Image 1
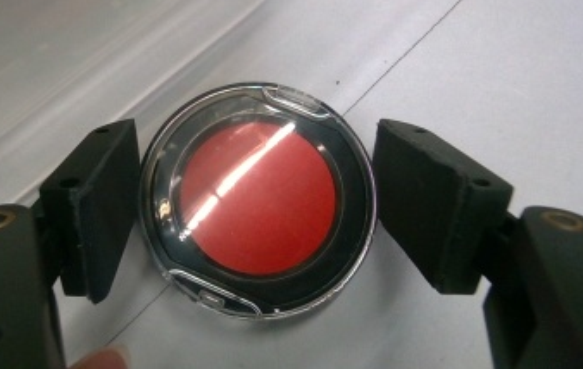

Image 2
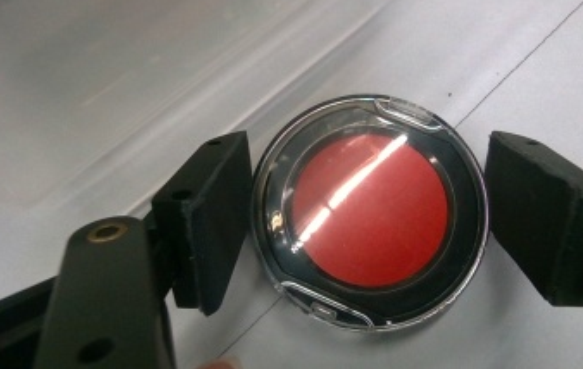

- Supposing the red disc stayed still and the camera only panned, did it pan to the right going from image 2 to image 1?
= yes
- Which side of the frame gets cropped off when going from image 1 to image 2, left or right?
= right
